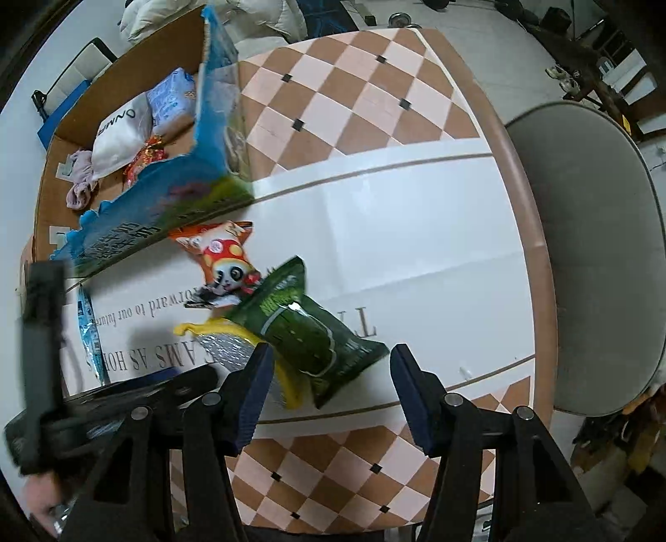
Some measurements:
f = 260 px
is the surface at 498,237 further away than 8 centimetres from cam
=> yes
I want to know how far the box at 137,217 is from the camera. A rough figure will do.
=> 17 centimetres
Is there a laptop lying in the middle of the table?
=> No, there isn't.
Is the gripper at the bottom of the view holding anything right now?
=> The gripper is open and doesn't appear to be holding anything.
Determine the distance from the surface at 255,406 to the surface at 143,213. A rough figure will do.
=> 19 centimetres
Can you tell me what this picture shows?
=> A black robotic gripper is over a table with a checkered pattern, where colorful snack bags lie beside an open cardboard box holding more packets and a cloth.
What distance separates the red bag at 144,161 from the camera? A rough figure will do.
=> 20 centimetres
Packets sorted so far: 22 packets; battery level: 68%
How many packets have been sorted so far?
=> 22 packets
